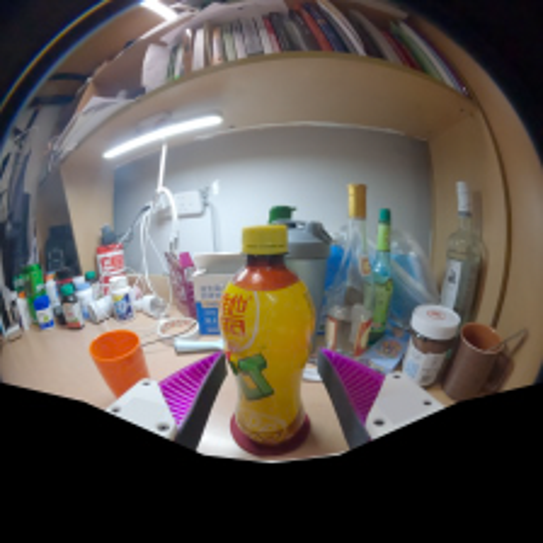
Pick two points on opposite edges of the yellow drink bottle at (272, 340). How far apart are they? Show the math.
Actual size ≈ 5.2 cm
Edges: (226, 340), (311, 340)
Size in pixels = 311 − 226 = 85 px
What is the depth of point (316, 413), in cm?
21.2
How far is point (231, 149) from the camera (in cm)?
56.5
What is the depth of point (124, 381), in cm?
16.5
